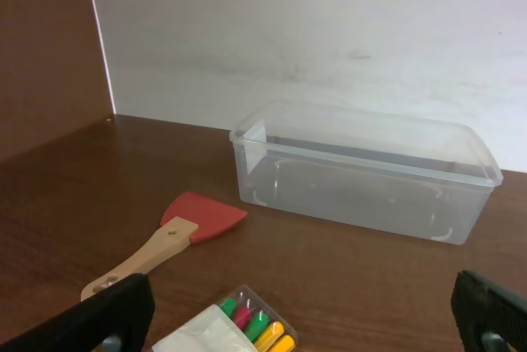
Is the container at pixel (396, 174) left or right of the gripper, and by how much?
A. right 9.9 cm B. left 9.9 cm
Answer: A.
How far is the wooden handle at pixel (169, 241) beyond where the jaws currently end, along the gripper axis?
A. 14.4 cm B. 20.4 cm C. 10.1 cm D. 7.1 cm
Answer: B.
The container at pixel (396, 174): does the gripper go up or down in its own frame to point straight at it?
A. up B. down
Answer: B.
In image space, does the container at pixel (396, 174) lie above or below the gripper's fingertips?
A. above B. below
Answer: A.
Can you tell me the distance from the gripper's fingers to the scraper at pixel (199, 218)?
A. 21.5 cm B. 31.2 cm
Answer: B.
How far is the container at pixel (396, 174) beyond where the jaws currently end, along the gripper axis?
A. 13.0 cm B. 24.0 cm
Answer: B.
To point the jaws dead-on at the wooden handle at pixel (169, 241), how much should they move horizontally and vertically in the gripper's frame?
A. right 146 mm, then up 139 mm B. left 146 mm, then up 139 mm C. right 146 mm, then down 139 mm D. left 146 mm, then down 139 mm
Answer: D.
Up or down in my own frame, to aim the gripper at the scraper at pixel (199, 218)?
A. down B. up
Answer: A.
